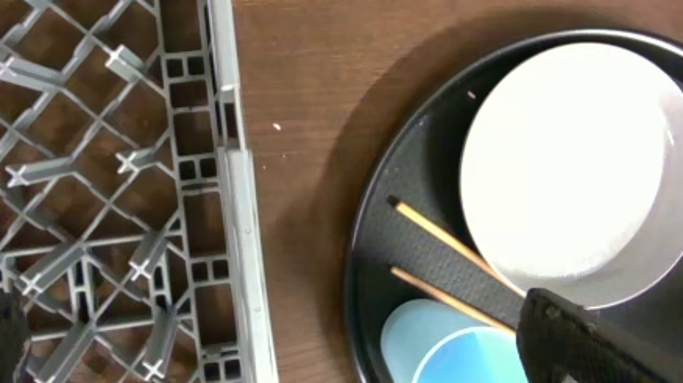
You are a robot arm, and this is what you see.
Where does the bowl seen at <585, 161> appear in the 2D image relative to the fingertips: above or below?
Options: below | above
above

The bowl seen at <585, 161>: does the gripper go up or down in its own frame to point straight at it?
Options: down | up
down

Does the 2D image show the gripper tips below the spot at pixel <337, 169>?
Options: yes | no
yes

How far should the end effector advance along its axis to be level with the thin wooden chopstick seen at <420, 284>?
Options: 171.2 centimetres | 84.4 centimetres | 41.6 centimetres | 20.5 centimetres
20.5 centimetres

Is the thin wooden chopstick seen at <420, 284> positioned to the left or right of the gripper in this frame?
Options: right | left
right

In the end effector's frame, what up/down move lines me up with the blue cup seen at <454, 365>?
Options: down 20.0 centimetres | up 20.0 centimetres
down 20.0 centimetres

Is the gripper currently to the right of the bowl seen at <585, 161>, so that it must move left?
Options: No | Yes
No

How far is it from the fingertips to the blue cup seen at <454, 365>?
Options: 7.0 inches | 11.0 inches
11.0 inches

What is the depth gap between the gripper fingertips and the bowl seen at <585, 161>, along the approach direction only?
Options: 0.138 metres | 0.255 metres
0.255 metres

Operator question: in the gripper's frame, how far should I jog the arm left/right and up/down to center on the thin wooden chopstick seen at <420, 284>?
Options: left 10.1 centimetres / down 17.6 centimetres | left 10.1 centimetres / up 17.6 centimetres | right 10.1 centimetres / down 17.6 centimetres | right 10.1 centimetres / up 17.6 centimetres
right 10.1 centimetres / down 17.6 centimetres

